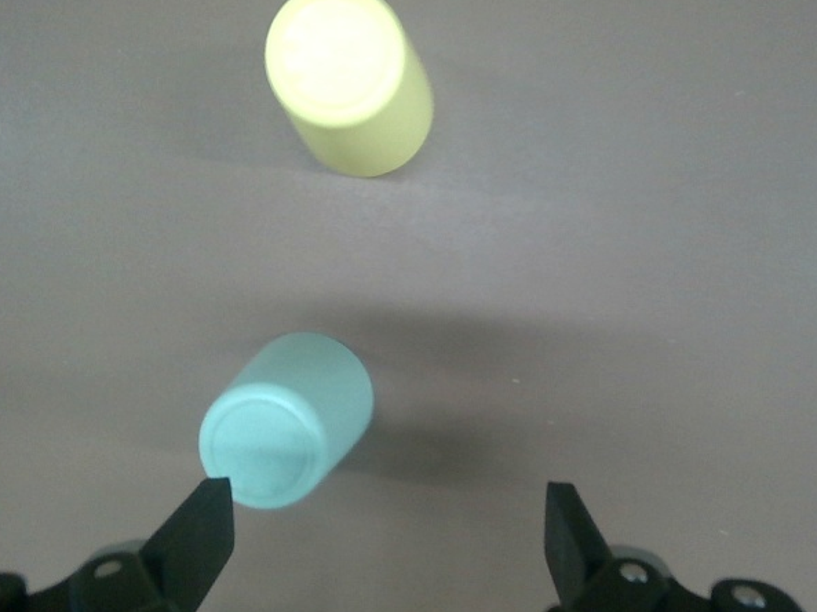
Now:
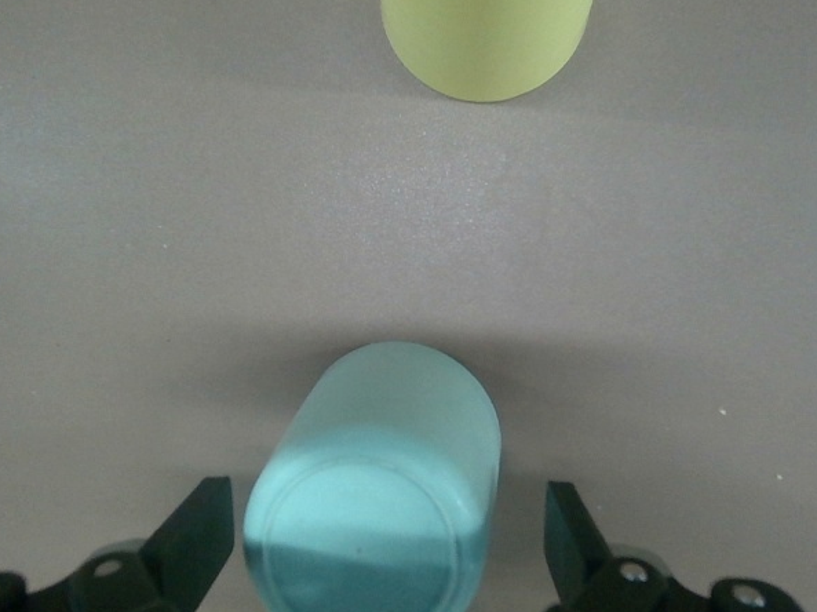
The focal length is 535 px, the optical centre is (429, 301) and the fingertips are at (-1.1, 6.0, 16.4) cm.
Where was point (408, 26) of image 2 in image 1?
[307, 140]
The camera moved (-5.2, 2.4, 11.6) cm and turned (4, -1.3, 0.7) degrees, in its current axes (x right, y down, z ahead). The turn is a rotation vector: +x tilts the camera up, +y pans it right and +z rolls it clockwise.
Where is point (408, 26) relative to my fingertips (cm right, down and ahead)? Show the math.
Same point in image 1: (307, 140)
Lens distortion: small
With the camera's turn undone = (307, 140) rotated by (-4, 1.3, -0.7) degrees = (320, 182)
Shift in y = 182 − 26 = 156 px
Pixels from centre = 182 − 301 = -119 px
Depth = (focal length × move down − pixels from centre × move ahead) ÷ shift = (535 × 2.4 − (-119) × 11.6) ÷ 156 = (1284 − (-1380.4)) ÷ 156 = 2664.4 ÷ 156 = 17.1 cm
Right of the camera = (x − centre x) × depth ÷ focal length = (408 − 429) × 17.1 ÷ 535 = -0.7 cm
Down from the camera = (y − centre y) × depth ÷ focal length = (26 − 301) × 17.1 ÷ 535 = -8.8 cm
From the fingertips = (right, down, depth) − fingertips = (-0.7, -8.8, 17.1) − (-1.1, 6.0, 16.4) = (0.4, -14.8, 0.7) cm
Between the fingers? no
